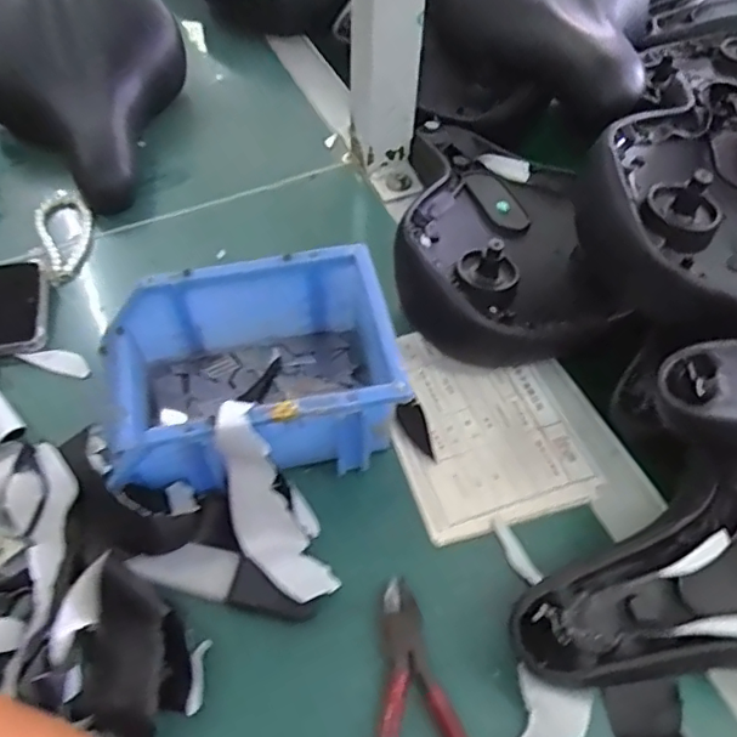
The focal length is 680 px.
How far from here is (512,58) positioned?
1.903 ft

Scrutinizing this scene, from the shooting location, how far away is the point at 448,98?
654 mm

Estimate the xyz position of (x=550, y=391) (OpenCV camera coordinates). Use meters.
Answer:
(0.120, 0.015, 0.459)

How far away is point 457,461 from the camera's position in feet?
1.39

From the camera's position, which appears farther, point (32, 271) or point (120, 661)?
point (32, 271)

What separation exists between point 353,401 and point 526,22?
0.39m

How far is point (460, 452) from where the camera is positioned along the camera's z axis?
429mm

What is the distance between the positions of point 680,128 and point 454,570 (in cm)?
31.4

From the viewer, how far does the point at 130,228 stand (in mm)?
558

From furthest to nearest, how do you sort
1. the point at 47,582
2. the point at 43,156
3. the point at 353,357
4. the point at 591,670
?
the point at 43,156 > the point at 353,357 > the point at 47,582 > the point at 591,670

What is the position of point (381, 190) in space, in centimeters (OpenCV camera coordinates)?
(1.1, -15.2, 58.1)

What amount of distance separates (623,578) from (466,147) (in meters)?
0.36

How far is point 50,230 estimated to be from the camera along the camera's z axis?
55.9 cm

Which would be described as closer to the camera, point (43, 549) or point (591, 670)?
point (591, 670)

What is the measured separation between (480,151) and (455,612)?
0.36 meters

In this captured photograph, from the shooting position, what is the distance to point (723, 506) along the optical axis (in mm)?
356

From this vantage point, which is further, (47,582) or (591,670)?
(47,582)

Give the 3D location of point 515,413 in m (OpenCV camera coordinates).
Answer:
(0.094, 0.029, 0.447)

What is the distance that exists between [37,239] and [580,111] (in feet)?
1.47

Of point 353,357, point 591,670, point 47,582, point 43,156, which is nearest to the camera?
point 591,670

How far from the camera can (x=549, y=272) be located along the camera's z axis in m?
0.48

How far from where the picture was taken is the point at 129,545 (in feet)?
1.25

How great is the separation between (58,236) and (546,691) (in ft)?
1.61
